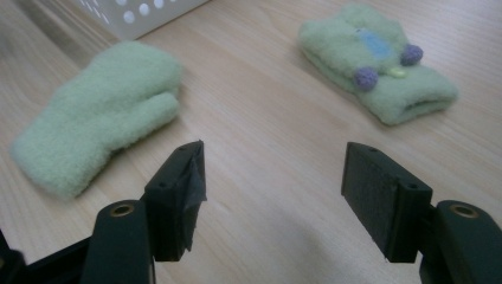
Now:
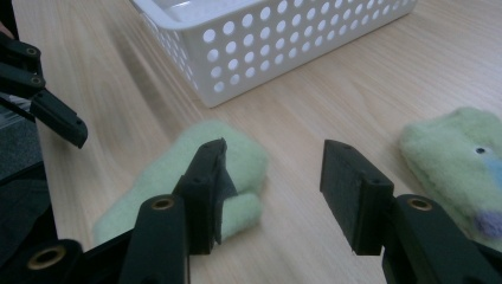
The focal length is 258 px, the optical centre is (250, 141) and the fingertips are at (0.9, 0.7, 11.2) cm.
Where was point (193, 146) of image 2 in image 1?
[107, 63]
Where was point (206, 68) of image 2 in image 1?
out of view
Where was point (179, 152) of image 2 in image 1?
[93, 70]
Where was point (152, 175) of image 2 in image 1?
[65, 91]
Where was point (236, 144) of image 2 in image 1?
[147, 54]
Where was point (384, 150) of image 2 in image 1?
[288, 52]
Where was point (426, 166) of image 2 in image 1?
[316, 47]
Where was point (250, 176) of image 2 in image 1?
[163, 78]
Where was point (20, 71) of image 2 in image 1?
out of view
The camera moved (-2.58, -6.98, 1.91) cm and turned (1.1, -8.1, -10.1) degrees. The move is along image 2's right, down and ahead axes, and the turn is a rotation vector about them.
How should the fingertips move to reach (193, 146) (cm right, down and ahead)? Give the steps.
Same point in image 1: (107, 63)
Lens distortion: small
Corrected for the turn = (107, 63) rotated by (-1.1, 8.1, 10.1) degrees = (166, 54)
Shift in y = 54 - 146 = -92 px
Pixels from centre = 54 - 141 = -87 px
Depth = (focal length * move down - pixels from centre * move ahead) / shift = (258 * (-6.98) - (-87) * 1.91) / (-92) = (-1800.84 - (-166.17)) / (-92) = -1634.67 / (-92) = 17.8 cm
Right of the camera = (x - centre x) * depth / focal length = (193 - 250) * 17.8 / 258 = -3.9 cm
Down from the camera = (y - centre y) * depth / focal length = (146 - 141) * 17.8 / 258 = 0.3 cm
From the fingertips = (right, down, depth) - fingertips = (-3.9, 0.3, 17.8) - (0.9, 0.7, 11.2) = (-4.8, -0.4, 6.6) cm
Between the fingers? no
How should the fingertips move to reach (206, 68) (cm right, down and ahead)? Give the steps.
Same point in image 1: out of view, so can't triangulate
Depth ~ 18.7 cm
Right of the camera = (x - centre x) * depth / focal length = (206 - 250) * 18.7 / 258 = -3.2 cm
Down from the camera = (y - centre y) * depth / focal length = (68 - 141) * 18.7 / 258 = -5.3 cm
From the fingertips = (right, down, depth) - fingertips = (-3.2, -5.3, 18.7) - (0.9, 0.7, 11.2) = (-4.1, -6.0, 7.5) cm
Between the fingers? no
